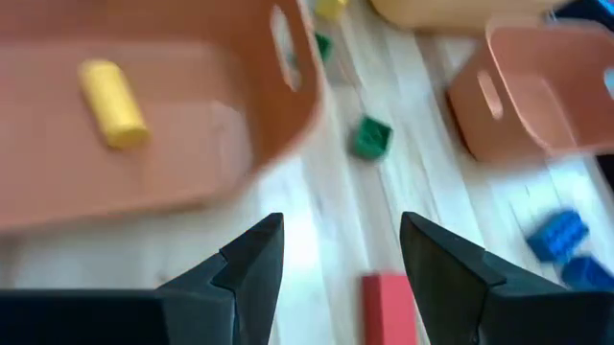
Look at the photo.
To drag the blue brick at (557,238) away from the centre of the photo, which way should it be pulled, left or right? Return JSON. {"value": "right"}
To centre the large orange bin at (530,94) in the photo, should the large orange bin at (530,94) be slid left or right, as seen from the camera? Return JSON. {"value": "left"}
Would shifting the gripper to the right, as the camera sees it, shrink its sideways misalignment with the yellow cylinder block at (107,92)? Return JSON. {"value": "no"}
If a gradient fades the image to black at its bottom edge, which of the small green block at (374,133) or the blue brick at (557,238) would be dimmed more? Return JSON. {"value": "the blue brick"}
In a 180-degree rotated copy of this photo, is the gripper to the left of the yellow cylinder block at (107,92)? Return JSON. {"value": "yes"}
